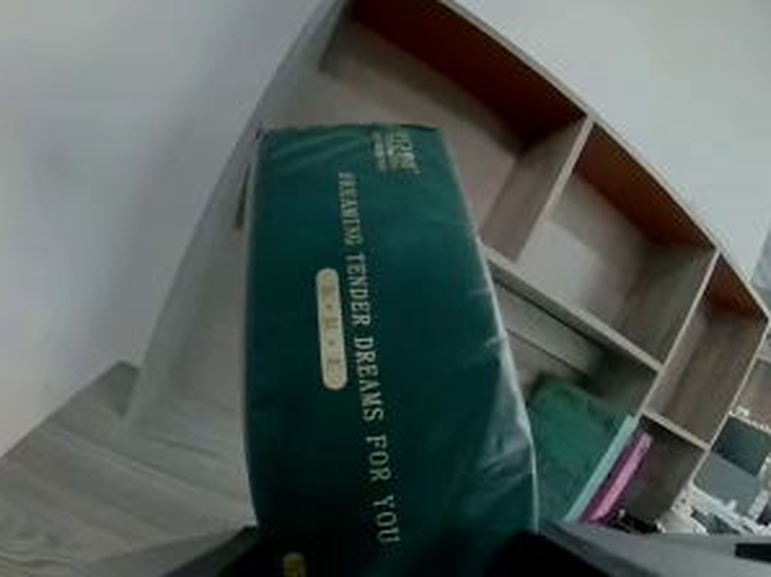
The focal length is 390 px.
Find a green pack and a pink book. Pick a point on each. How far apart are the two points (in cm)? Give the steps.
Green pack: at (386, 425), depth ≈ 9.9 cm
Pink book: at (604, 503), depth ≈ 48.8 cm
Offset in the image plane ≈ 35.4 cm
Depth offset = 48.8 - 9.9 = 38.9 cm
Total distance = sqrt(offset in the image plane^2 + depth offset^2) = sqrt(35.4^2 + 38.9^2) = 52.6 cm
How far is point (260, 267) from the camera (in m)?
0.105
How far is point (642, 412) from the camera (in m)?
0.526
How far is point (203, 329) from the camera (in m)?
0.472
